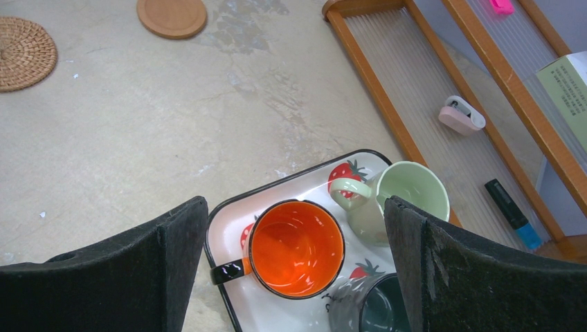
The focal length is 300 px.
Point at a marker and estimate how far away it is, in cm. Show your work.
Position in the image: (510, 210)
Opposite edges: (489, 182), (537, 247)
Size in pixels = sqrt((537 - 489)**2 + (247 - 182)**2) = 81 px
Physical size ~ 10.7 cm
Distance = focal length * physical size / size in pixels = 300 * 10.7 / 81 = 39.6 cm
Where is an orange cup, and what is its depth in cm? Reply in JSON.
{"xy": [294, 242], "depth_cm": 34.0}
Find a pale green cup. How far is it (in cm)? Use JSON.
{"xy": [408, 181], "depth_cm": 34.2}
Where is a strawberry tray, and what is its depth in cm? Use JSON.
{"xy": [262, 311], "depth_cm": 31.9}
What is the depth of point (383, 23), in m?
0.52
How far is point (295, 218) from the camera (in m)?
0.31
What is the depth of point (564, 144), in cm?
31.1
